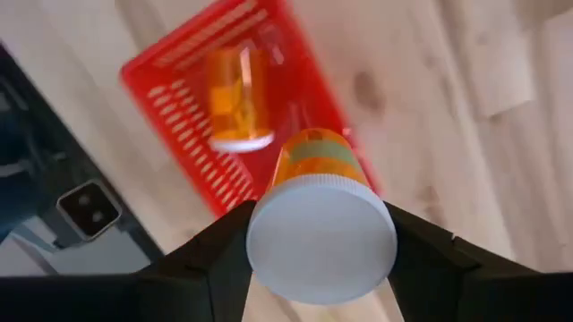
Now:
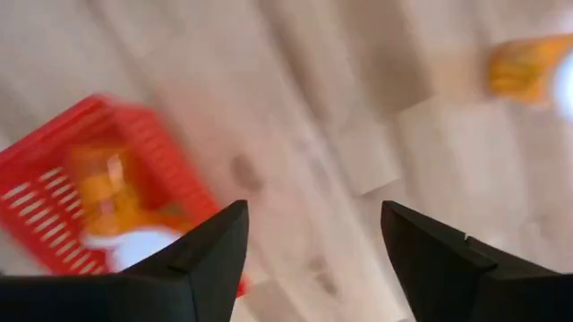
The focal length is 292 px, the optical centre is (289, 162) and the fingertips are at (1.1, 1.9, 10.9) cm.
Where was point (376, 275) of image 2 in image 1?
[490, 211]
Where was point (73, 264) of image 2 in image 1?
[202, 168]
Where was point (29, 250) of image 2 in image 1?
[170, 148]
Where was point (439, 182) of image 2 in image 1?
out of view
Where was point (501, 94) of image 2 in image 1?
out of view
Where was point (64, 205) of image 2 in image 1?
[190, 114]
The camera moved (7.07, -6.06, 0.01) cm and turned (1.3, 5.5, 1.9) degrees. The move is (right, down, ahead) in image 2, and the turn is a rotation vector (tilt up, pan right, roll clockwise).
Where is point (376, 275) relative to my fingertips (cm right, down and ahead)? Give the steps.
Same point in image 1: (490, 211)
Lens distortion: small
With the camera's turn undone = (490, 211) rotated by (-1.3, -5.5, -1.9) degrees = (453, 209)
Shift in x = 453 − 376 = 77 px
Pixels from centre = 453 − 289 = 164 px
Depth = (focal length × move right − pixels from centre × move ahead) ÷ shift = (292 × 7.07 − 164 × 0.01) ÷ 77 = (2064.44 − 1.64) ÷ 77 = 2062.8 ÷ 77 = 26.8 cm
Right of the camera = (x − centre x) × depth ÷ focal length = (376 − 289) × 26.8 ÷ 292 = 8.0 cm
Down from the camera = (y − centre y) × depth ÷ focal length = (275 − 162) × 26.8 ÷ 292 = 10.4 cm
From the fingertips = (right, down, depth) − fingertips = (8.0, 10.4, 26.8) − (1.1, 1.9, 10.9) = (6.9, 8.5, 15.9) cm
Between the fingers? no
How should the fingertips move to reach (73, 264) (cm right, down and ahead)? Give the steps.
Same point in image 1: (202, 168)
Lens distortion: small
With the camera's turn undone = (202, 168) rotated by (-1.3, -5.5, -1.9) degrees = (171, 178)
Shift in x = 171 − 73 = 98 px
Pixels from centre = 171 − 289 = -118 px
Depth = (focal length × move right − pixels from centre × move ahead) ÷ shift = (292 × 7.07 − (-118) × 0.01) ÷ 98 = (2064.44 − (-1.18)) ÷ 98 = 2065.62 ÷ 98 = 21.1 cm
Right of the camera ≈ -15.9 cm
Down from the camera ≈ 7.5 cm
From the fingertips = (right, down, depth) − fingertips = (-15.9, 7.5, 21.1) − (1.1, 1.9, 10.9) = (-17.0, 5.6, 10.2) cm
Between the fingers? no
